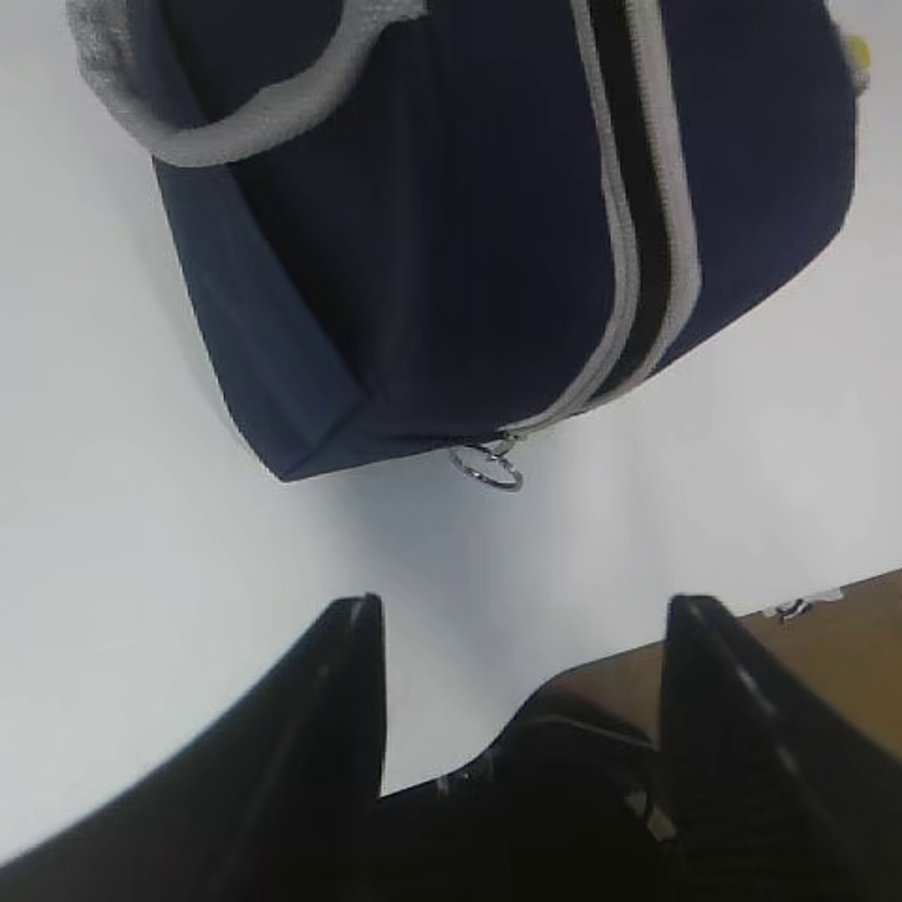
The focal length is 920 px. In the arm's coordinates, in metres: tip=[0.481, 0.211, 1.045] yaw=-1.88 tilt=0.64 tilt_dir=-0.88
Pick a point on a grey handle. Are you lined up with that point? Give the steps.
Grey handle: pixel (294, 104)
Going straight down, the gripper lands at: (266, 607)
Offset right in the image ~ -0.022 m, ignoring height (the point only appears right of the landing spot because of the viewpoint)
Offset up in the image ~ 0.118 m
Image right, in the arm's axes = (cos(yaw), sin(yaw)) = (cos(-1.88), sin(-1.88)) = (-0.304, -0.953)
Image up, in the arm's axes = (-sin(yaw), cos(yaw)) = (0.953, -0.304)
Move = offset right * image right + offset up * image up = -0.022 * (-0.304, -0.953) + 0.118 * (0.953, -0.304) = (0.119, -0.015) m
Goal = tip + move = (0.481, 0.211) + (0.119, -0.015) = (0.600, 0.196) m
Distance to move = sqrt(0.119**2 + (-0.015)**2) = 0.120 m
Lined up (within 0.02 m)? 0.120 >= 0.02, so no
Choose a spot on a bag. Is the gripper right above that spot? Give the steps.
Bag: pixel (461, 217)
Going straight down, the gripper lands at: (266, 607)
Offset right in the image ~ 0.014 m
Offset up in the image ~ 0.093 m
Image right, in the arm's axes = (cos(yaw), sin(yaw)) = (cos(-1.88), sin(-1.88)) = (-0.304, -0.953)
Image up, in the arm's axes = (-sin(yaw), cos(yaw)) = (0.953, -0.304)
Move = offset right * image right + offset up * image up = 0.014 * (-0.304, -0.953) + 0.093 * (0.953, -0.304) = (0.084, -0.042) m
Goal = tip + move = (0.481, 0.211) + (0.084, -0.042) = (0.565, 0.169) m
Distance to move = sqrt(0.084**2 + (-0.042)**2) = 0.094 m
Lined up (within 0.02 m)? 0.094 >= 0.02, so no
